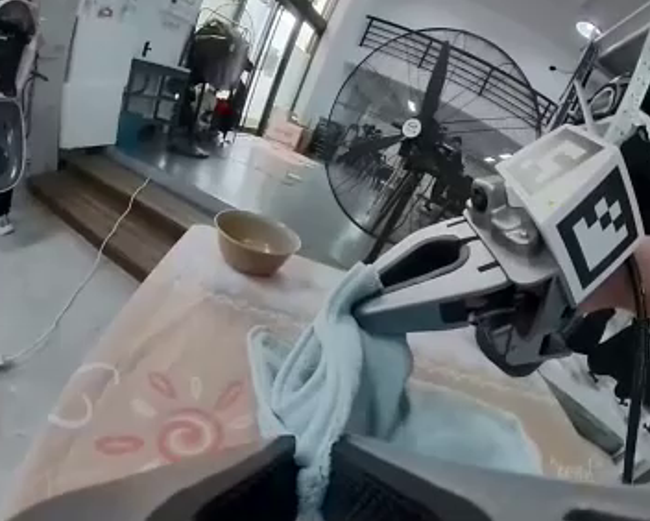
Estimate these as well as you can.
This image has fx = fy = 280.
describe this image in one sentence Two grippers hold a light blue cloth over a table with a sun-patterned cover and a bowl on it, with a big black fan and a raised floor area behind.
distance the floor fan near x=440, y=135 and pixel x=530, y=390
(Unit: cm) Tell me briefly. I'd say 83.3 cm.
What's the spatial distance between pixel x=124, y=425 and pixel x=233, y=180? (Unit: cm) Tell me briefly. roughly 239.5 cm
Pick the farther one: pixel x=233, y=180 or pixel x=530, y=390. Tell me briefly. It would be pixel x=233, y=180.
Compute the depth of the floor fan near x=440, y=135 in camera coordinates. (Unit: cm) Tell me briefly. About 91.8 cm.
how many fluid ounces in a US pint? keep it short 16 fluid ounces
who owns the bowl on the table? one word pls Unknown
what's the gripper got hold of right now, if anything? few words a light blue cloth
